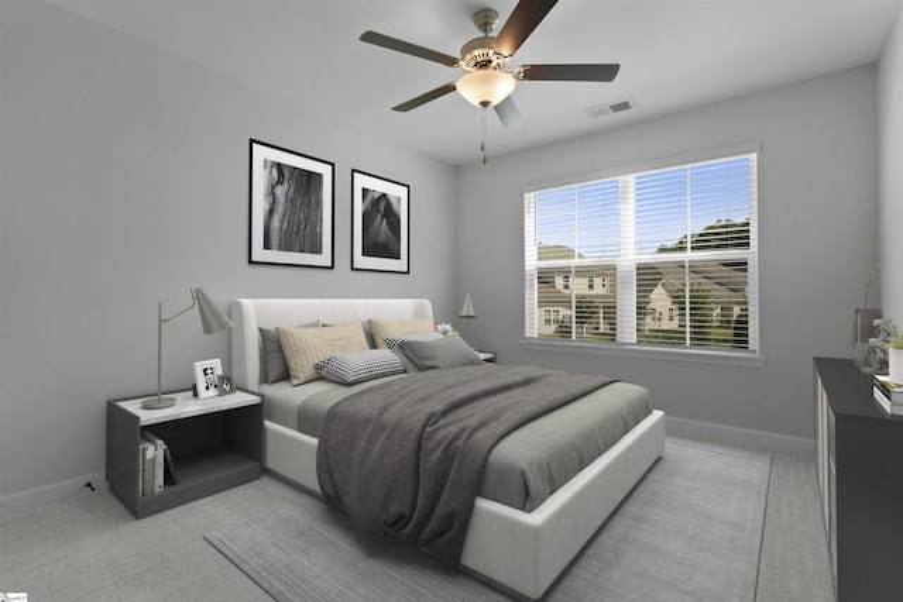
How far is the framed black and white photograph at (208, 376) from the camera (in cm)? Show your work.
Edges: (208, 359), (208, 398)
Real size ≈ 24.4 cm
Apparent size = 398 − 359 = 39 px
Focal length ≈ 430 px
Distance = focal length × real size / apparent size = 430 × 24.4 / 39 = 269.0 cm
